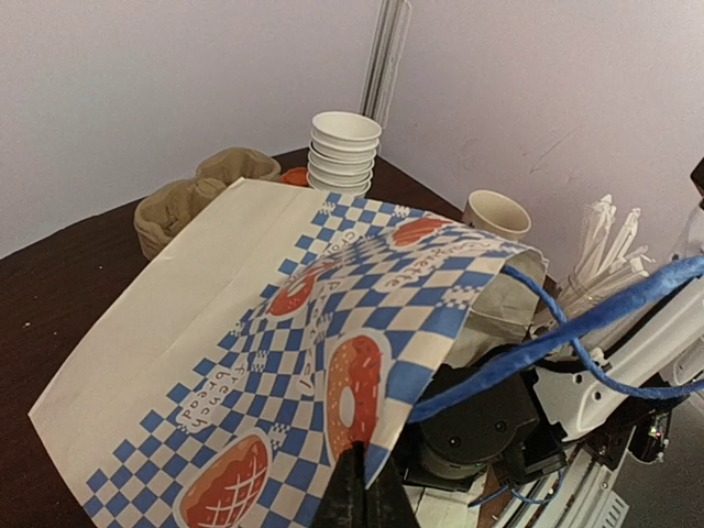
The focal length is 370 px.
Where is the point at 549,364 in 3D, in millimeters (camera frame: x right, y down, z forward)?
(130, 62, 231)

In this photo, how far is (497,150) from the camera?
2.165 ft

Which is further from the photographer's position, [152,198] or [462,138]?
[462,138]

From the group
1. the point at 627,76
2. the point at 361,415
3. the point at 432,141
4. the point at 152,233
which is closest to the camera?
the point at 361,415

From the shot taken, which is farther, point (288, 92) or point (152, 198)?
point (288, 92)

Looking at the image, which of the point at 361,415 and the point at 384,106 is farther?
the point at 384,106

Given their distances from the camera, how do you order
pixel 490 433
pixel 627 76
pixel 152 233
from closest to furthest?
pixel 490 433, pixel 152 233, pixel 627 76

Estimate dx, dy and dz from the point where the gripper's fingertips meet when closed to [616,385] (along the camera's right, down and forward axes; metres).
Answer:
(0.152, 0.014, 0.087)

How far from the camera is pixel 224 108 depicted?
0.591m

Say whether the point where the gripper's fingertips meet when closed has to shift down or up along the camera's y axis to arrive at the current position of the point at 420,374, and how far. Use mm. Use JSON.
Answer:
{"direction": "up", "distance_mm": 27}

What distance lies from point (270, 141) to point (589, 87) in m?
0.612

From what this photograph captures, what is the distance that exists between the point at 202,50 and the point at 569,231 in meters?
0.715

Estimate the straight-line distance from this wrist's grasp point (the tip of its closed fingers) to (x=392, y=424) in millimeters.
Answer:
19

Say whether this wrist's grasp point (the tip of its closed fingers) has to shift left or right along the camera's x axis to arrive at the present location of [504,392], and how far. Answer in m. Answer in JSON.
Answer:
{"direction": "right", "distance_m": 0.080}

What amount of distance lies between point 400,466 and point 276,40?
26.65 inches

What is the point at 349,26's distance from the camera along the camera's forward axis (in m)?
0.647

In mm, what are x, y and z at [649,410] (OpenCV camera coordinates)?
(378, 179, 364)

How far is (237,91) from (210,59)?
8.5 cm

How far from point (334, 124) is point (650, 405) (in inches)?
21.57

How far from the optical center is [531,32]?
50.4cm

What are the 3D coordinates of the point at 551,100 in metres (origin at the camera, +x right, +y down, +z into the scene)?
(0.330, -0.304, 0.539)

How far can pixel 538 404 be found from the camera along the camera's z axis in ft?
0.758

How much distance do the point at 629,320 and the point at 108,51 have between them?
0.670 metres

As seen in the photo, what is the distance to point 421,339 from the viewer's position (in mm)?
96

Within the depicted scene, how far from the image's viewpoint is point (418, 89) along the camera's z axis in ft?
2.397

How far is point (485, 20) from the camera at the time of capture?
55.2 cm

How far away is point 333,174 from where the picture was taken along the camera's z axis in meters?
0.450
